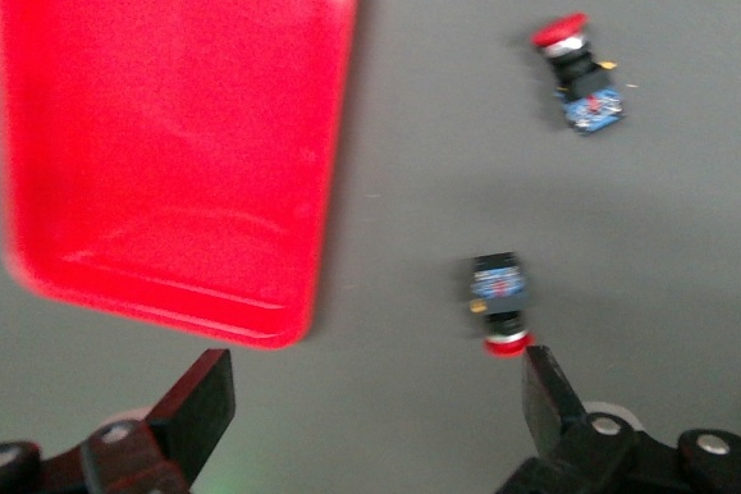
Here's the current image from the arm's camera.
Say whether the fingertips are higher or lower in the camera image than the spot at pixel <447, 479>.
Higher.
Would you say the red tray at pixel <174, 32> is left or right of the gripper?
Left.
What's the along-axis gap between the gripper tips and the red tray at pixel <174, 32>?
About 23.6 centimeters.
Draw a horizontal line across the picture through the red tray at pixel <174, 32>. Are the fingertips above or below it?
Below.
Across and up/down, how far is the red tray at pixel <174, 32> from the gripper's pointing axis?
Left: 17.5 centimeters; up: 16.7 centimeters.
